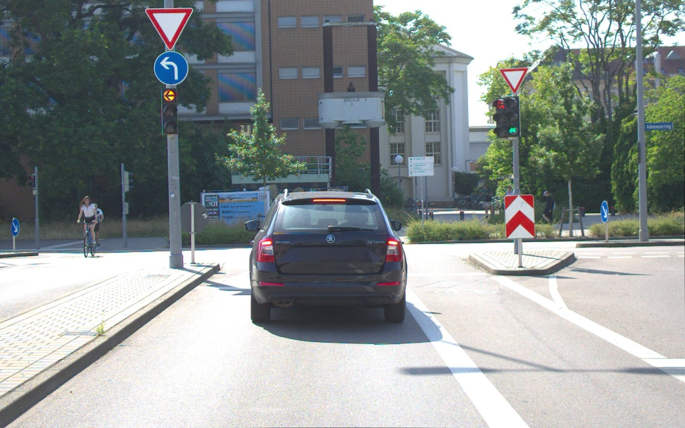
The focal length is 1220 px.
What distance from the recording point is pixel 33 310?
14927 millimetres

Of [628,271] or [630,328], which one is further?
[628,271]

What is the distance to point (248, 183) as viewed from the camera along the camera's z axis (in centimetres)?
5993

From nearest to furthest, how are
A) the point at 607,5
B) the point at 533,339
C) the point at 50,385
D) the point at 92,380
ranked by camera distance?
the point at 50,385
the point at 92,380
the point at 533,339
the point at 607,5

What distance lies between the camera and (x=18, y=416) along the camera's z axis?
775 centimetres

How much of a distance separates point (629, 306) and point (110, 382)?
27.6ft

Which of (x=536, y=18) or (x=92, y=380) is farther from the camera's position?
(x=536, y=18)

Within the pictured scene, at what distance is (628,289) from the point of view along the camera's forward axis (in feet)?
59.4

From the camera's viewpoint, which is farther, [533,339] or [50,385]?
[533,339]

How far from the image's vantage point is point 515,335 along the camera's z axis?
12.7 metres

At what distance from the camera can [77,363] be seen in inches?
383

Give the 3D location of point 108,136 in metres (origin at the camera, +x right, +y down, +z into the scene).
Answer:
(-11.12, -3.48, 58.74)

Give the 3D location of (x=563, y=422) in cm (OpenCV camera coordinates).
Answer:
(145, 137, 792)

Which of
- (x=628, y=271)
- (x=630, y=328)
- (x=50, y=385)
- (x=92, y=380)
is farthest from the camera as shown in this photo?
(x=628, y=271)

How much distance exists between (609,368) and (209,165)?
58122mm

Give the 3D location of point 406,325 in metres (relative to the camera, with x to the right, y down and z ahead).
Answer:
(0.73, 1.28, 13.56)

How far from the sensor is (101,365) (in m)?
10.3

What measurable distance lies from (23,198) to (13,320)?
2444 inches

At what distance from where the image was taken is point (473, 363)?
35.1 ft

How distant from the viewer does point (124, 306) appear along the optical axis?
1423 cm

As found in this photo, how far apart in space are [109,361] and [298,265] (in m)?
2.93

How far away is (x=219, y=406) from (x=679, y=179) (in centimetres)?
4801

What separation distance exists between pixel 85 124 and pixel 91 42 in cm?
410
